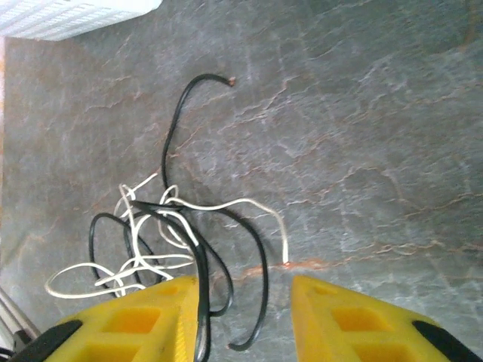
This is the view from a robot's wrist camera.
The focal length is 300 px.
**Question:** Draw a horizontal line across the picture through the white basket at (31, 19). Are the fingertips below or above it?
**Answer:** below

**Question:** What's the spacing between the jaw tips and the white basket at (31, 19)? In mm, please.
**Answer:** 261

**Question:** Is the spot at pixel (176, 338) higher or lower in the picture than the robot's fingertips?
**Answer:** lower

